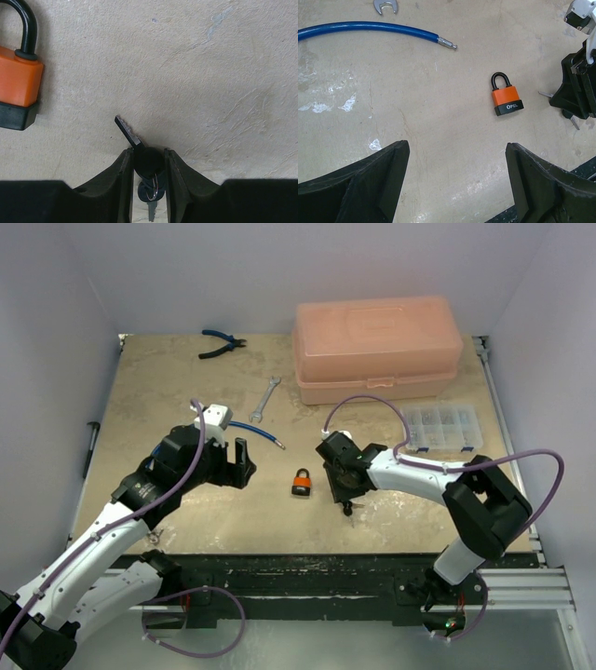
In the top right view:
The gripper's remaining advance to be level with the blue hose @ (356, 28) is 21 cm.
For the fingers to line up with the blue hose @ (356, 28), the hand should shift 16 cm to the left.
